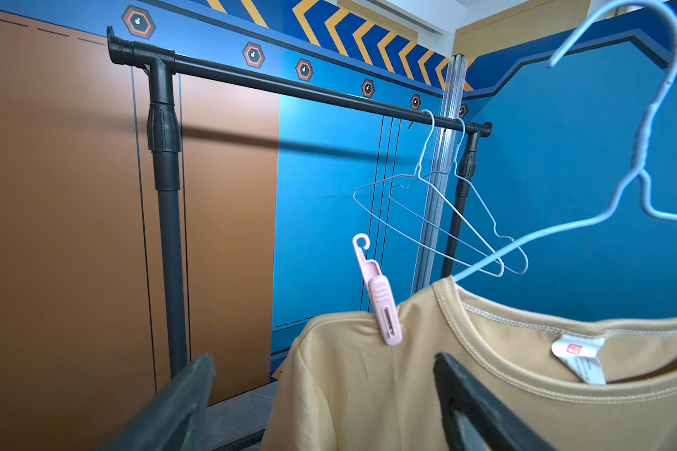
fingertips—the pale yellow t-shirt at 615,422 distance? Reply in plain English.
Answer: Distance from the fingertips to the pale yellow t-shirt at 615,422: 21.2 centimetres.
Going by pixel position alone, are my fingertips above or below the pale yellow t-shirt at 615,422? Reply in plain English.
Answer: The fingertips appear above the pale yellow t-shirt at 615,422 in the frame.
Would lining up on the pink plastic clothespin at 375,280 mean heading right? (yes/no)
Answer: Yes.
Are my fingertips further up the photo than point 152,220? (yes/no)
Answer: No.
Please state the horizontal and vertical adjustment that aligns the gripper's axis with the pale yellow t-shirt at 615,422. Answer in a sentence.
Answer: In the gripper's own frame, pointing the fingers straight at the pale yellow t-shirt at 615,422 calls for a shift of 18.7 centimetres right and 9.4 centimetres down.
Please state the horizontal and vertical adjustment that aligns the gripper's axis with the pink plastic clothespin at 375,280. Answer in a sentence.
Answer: The in-plane displacement from the gripper axis to the pink plastic clothespin at 375,280 amounts to 3.3 centimetres right and 2.3 centimetres down.
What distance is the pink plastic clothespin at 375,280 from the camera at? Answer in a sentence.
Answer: Seen from the camera, the pink plastic clothespin at 375,280 lies at a depth of 17.4 centimetres.
